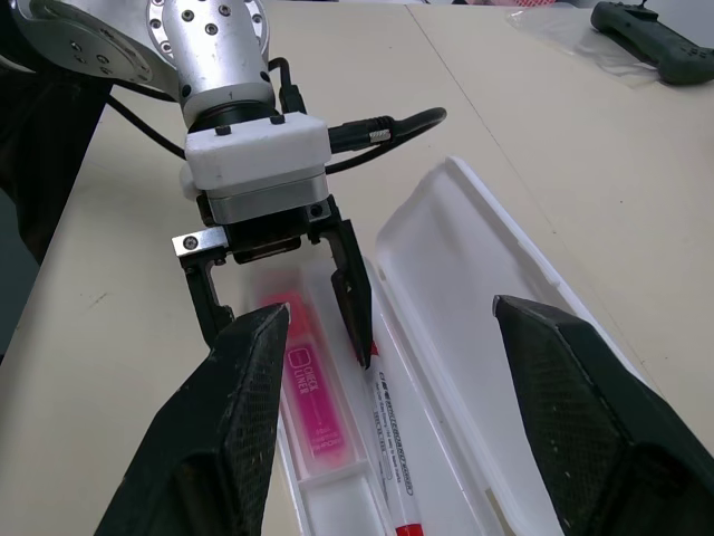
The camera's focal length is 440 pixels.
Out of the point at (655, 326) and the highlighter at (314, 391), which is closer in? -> The highlighter at (314, 391).
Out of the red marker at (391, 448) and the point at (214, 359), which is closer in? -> The point at (214, 359).
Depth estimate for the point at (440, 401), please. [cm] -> 24.2 cm.
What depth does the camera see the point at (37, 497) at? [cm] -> 20.3 cm.
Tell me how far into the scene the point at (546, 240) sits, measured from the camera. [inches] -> 13.4 in.
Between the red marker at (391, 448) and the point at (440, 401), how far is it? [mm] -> 38 mm.
